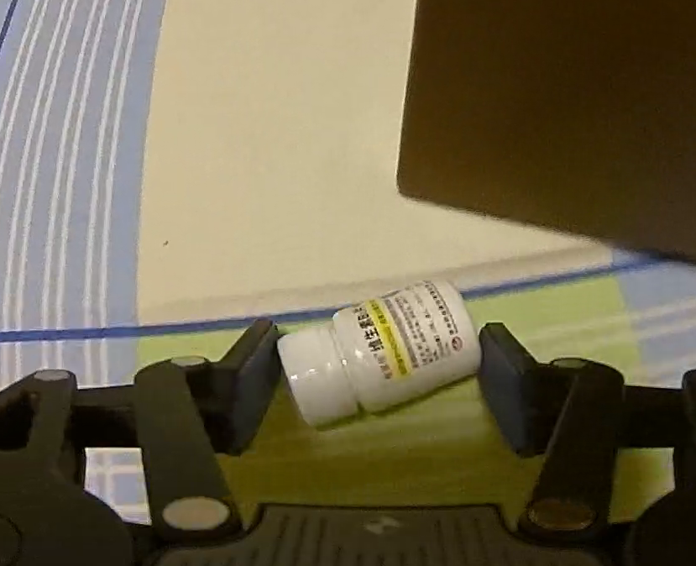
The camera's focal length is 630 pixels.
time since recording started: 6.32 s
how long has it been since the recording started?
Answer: it's been 6.32 seconds since the recording started.
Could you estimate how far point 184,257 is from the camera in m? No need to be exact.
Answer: 0.18
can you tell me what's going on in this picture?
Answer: a black gripper has its jaws around a small white bottle lying on a patterned cloth, with a dark flat object at the upper right.
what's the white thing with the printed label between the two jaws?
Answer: a small pill bottle
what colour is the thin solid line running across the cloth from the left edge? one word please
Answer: blue
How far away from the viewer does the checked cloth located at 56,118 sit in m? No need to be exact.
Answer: 0.20
